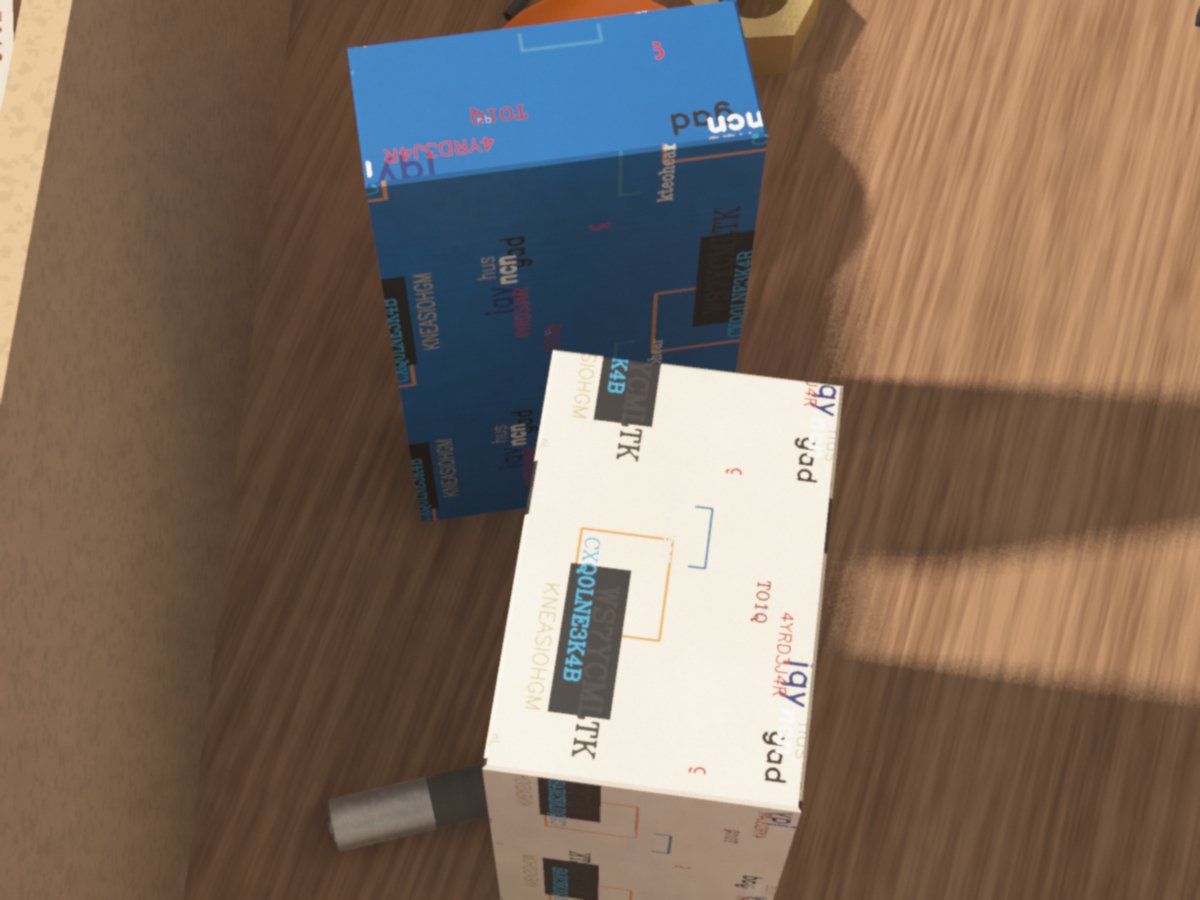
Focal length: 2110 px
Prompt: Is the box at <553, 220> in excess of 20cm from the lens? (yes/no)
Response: Yes

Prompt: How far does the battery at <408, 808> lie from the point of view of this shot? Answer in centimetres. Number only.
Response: 56.1

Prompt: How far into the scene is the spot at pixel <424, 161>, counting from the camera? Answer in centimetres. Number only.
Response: 45.7

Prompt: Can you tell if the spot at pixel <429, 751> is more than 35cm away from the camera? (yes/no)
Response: Yes

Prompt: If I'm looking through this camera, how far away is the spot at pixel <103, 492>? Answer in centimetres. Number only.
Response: 46.1

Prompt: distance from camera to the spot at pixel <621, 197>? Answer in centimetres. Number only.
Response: 47.4

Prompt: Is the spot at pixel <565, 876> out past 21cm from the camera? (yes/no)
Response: Yes

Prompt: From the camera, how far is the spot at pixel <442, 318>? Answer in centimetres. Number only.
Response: 50.9

